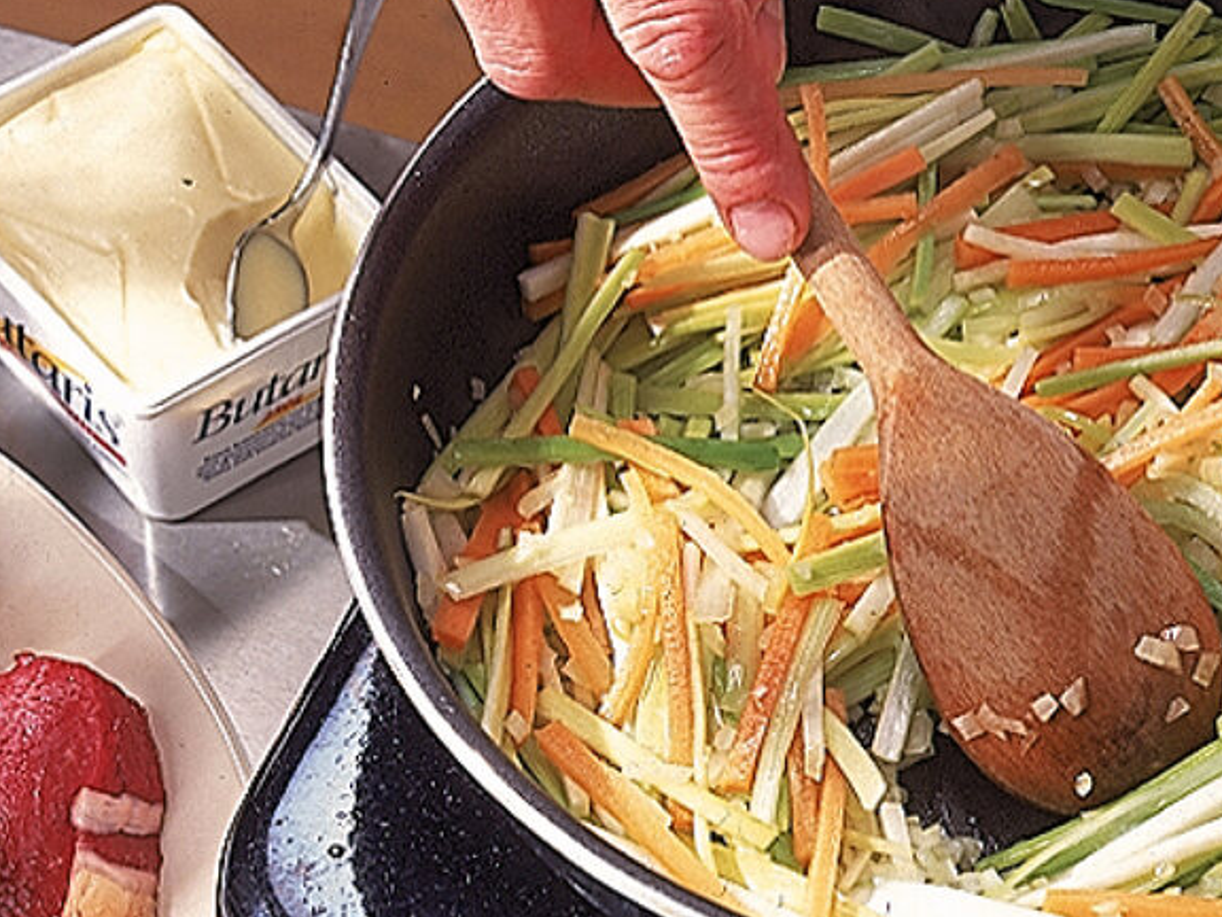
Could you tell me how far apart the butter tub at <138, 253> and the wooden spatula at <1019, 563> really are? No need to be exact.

~260 millimeters

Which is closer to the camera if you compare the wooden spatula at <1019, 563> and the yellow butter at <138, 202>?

the wooden spatula

